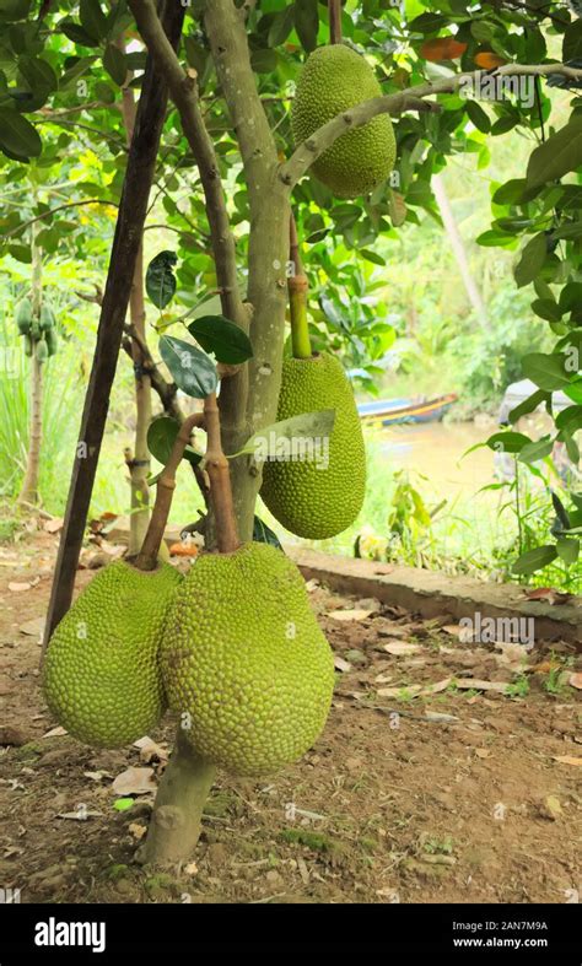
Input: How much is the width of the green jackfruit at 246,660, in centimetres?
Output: Probably around 24.5 cm.
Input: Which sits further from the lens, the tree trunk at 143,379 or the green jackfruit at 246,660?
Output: The tree trunk is farther.
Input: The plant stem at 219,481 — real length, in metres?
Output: It comes to about 0.239 m.
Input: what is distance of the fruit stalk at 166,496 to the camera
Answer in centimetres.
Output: Looks like 235.9 cm.
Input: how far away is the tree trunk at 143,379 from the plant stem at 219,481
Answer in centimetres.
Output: About 210.7 cm.
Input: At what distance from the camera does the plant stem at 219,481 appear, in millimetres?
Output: 2313 mm from the camera.
